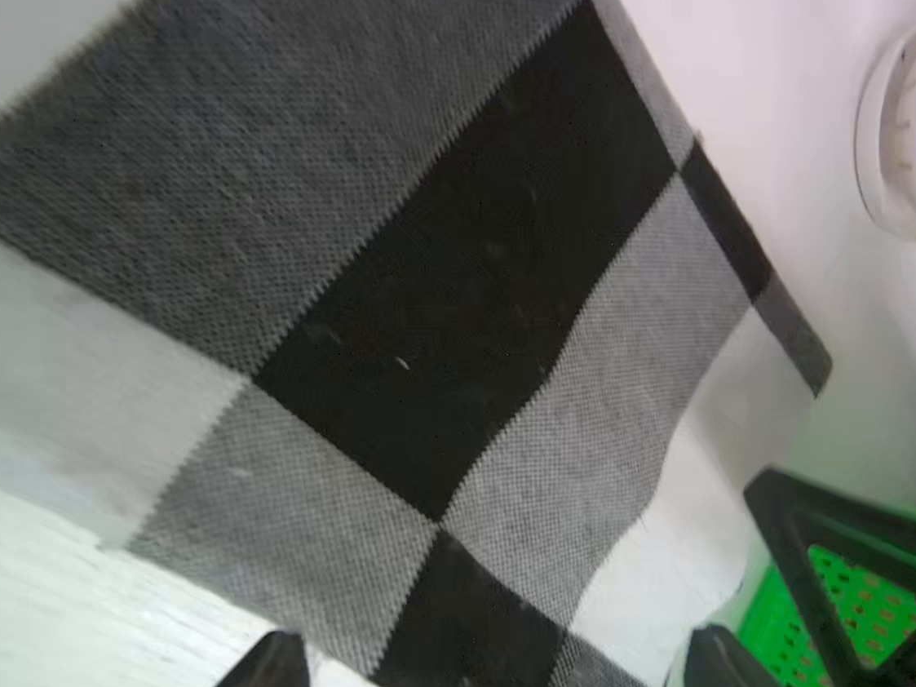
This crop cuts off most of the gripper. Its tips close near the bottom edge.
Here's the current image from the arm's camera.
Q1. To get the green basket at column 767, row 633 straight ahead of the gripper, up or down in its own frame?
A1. down

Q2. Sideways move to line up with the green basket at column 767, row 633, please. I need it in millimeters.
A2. 150 to the right

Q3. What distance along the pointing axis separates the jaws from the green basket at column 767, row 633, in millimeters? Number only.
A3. 144

